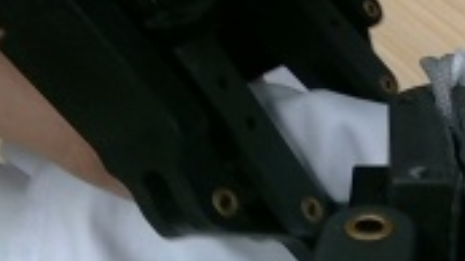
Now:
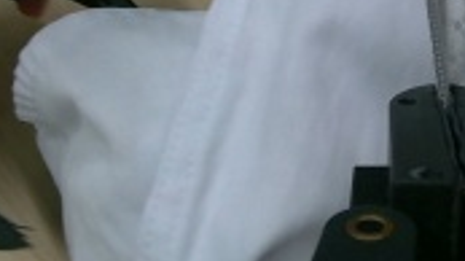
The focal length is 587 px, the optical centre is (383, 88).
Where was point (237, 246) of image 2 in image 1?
out of view
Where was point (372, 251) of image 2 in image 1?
on the gripper
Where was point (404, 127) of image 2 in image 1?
on the gripper
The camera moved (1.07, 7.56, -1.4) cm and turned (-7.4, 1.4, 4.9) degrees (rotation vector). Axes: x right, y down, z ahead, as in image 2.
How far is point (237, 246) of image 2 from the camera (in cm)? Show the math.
Match in image 1: out of view, so can't triangulate
Depth ~ 11.0 cm
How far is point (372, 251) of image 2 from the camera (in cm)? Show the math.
Match in image 1: it moves with the camera, so can't triangulate
Depth ~ 6.5 cm
